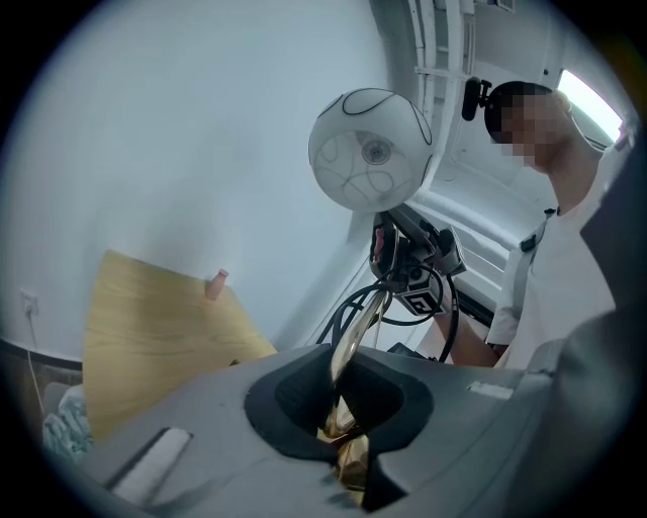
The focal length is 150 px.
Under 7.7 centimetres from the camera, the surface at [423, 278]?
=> nope
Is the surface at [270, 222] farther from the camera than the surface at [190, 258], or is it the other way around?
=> the surface at [270, 222]
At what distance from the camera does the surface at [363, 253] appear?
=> 135.7 centimetres
